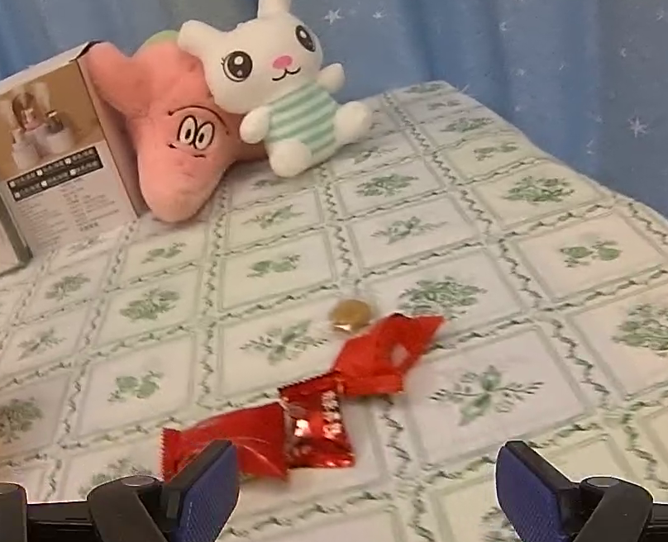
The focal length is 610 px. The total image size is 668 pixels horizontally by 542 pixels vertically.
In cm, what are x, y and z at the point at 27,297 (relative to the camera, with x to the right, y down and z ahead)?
(-29.5, 2.2, 54.5)

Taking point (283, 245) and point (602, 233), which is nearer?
point (602, 233)

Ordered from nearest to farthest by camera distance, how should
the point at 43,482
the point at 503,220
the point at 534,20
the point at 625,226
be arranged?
the point at 43,482
the point at 625,226
the point at 503,220
the point at 534,20

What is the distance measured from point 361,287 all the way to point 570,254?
0.138m

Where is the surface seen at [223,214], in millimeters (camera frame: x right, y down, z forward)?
(-102, -53, 567)

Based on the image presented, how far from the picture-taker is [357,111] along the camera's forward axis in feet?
1.932

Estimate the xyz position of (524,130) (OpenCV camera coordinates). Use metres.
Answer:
(0.271, -0.205, 0.846)

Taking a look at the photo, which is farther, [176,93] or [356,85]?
[356,85]

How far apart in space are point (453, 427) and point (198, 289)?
0.788 feet

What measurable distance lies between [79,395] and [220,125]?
1.057 feet

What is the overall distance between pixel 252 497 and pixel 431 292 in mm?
174

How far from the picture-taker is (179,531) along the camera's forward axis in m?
0.091

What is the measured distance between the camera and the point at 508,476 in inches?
4.54

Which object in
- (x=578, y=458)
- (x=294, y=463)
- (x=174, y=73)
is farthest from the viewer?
(x=174, y=73)

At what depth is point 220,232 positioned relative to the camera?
0.533 meters

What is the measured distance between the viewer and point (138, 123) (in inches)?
23.79

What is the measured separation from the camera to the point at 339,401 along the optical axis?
306mm

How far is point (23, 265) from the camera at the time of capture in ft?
2.010

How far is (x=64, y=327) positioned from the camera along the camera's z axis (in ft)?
1.548

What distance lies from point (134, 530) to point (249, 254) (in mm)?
409

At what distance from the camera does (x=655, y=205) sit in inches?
33.23

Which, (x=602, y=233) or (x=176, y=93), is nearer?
(x=602, y=233)

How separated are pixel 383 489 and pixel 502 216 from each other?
23.4 cm
